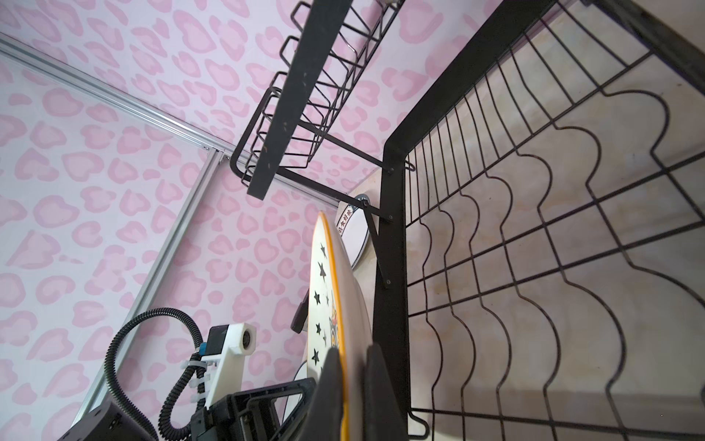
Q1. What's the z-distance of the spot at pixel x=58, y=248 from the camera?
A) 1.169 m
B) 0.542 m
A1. B) 0.542 m

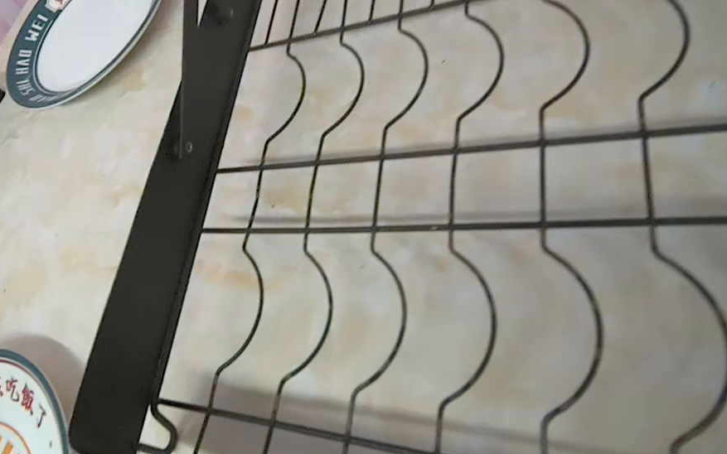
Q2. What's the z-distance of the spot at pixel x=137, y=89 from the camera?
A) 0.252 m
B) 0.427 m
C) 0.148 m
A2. B) 0.427 m

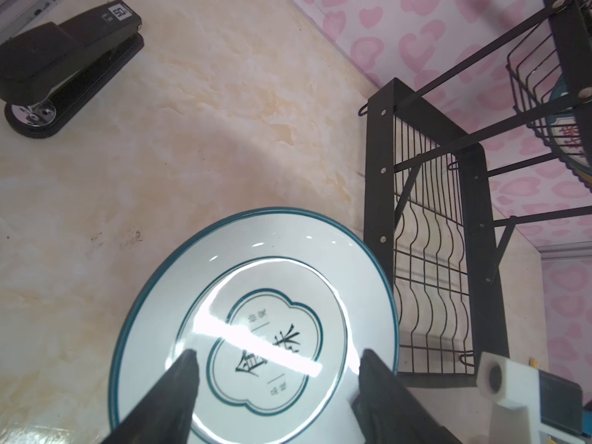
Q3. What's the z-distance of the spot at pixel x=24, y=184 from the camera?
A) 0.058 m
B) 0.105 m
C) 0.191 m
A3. C) 0.191 m

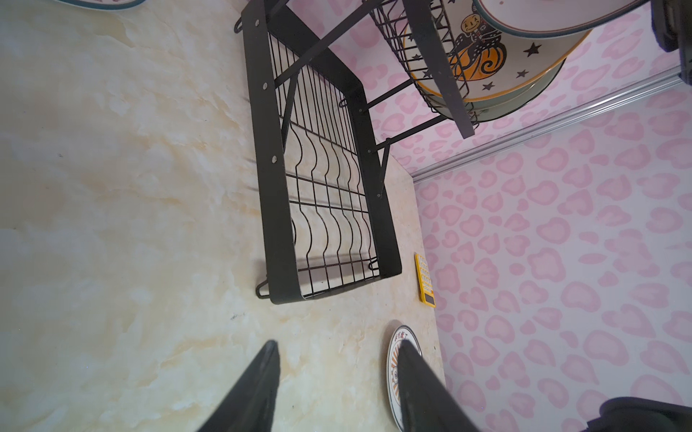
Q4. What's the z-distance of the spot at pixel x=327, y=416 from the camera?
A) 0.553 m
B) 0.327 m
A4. B) 0.327 m

